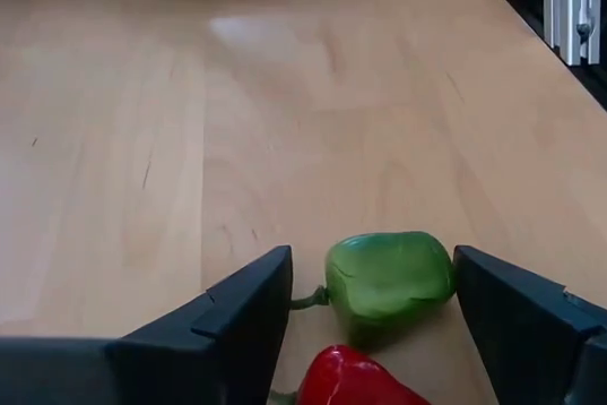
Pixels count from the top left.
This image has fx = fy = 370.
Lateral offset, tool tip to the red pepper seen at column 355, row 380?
left 0.7 centimeters
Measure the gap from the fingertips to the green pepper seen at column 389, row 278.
1.4 centimeters
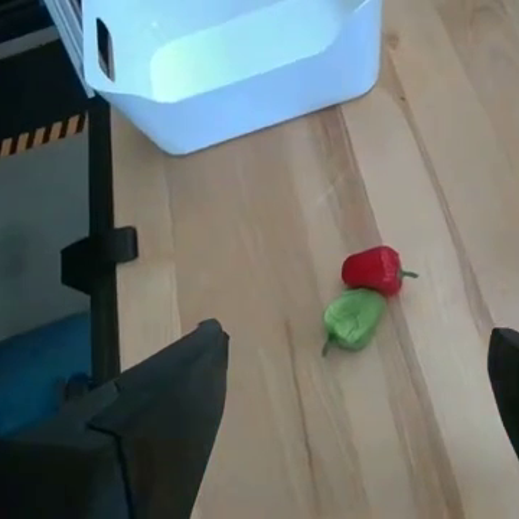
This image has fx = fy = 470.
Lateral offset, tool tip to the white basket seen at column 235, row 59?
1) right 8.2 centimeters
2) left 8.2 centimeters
2) left 8.2 centimeters
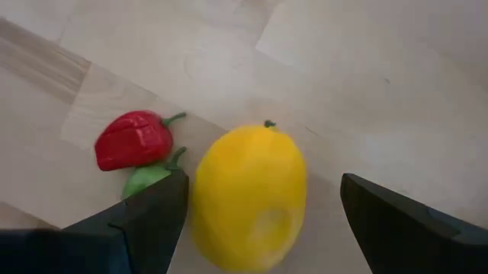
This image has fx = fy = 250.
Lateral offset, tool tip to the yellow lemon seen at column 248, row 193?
left 1.0 centimeters
